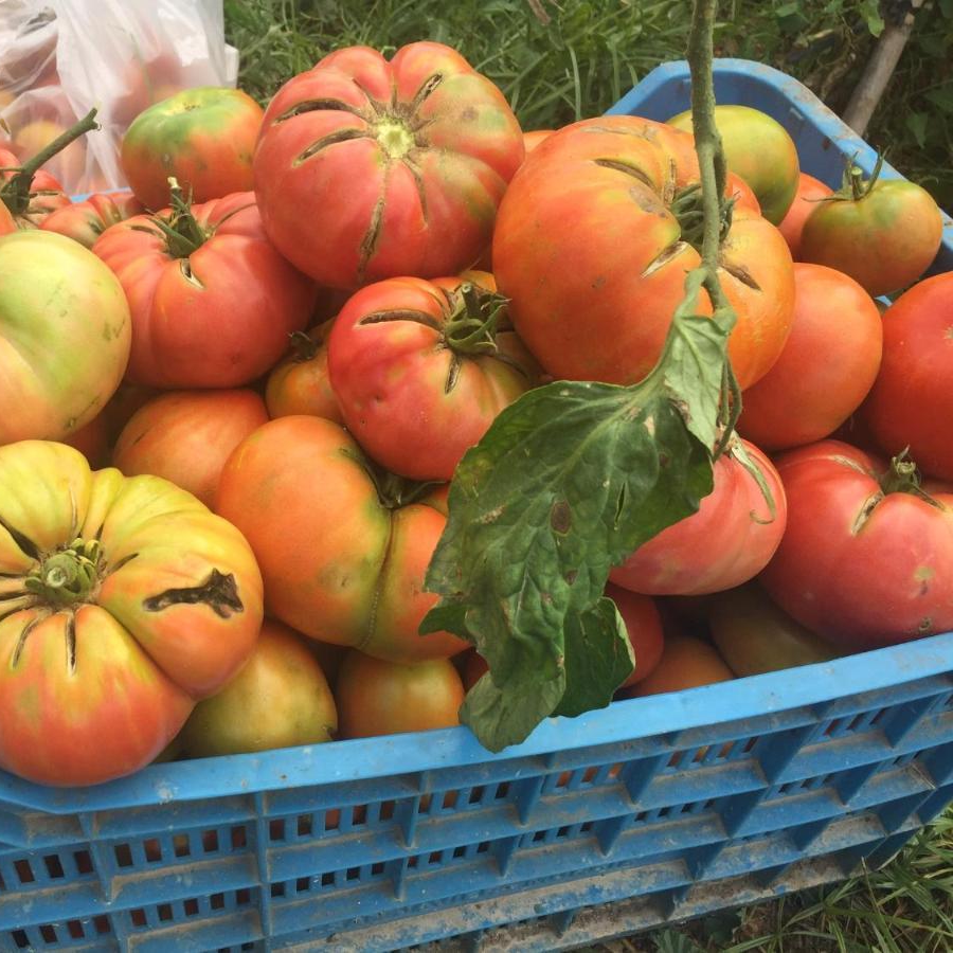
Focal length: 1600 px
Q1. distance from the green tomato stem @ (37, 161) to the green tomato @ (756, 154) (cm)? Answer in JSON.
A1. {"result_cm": 31.3}

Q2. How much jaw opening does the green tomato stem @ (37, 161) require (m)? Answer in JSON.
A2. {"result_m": 0.006}

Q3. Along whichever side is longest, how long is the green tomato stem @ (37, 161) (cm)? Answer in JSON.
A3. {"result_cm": 5.9}

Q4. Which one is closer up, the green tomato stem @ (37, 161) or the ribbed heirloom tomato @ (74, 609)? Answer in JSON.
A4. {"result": "ribbed heirloom tomato"}

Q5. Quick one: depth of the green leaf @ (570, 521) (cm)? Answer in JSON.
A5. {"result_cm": 48.5}

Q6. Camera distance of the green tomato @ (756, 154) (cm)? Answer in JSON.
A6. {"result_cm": 67.2}

